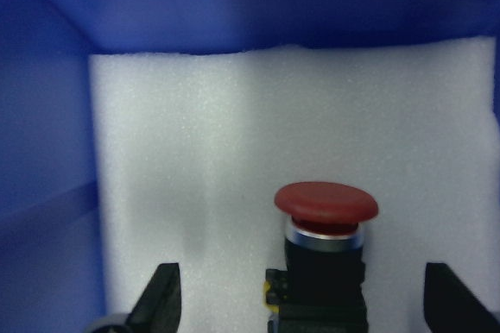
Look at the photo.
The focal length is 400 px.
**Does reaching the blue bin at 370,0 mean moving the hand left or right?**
Going by the photo, right.

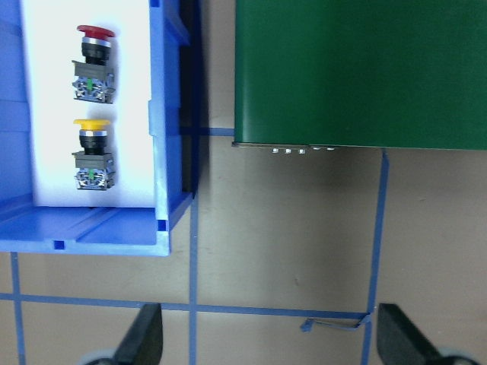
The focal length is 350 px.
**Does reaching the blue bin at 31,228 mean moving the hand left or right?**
Going by the photo, left.

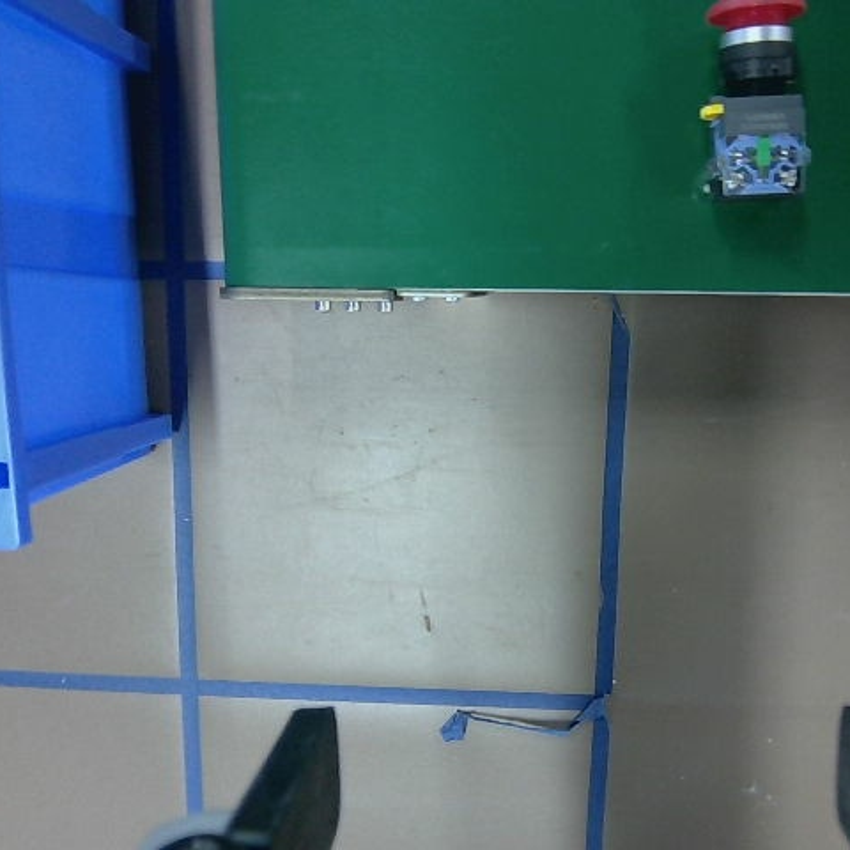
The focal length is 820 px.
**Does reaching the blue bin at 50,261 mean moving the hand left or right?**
Going by the photo, left.

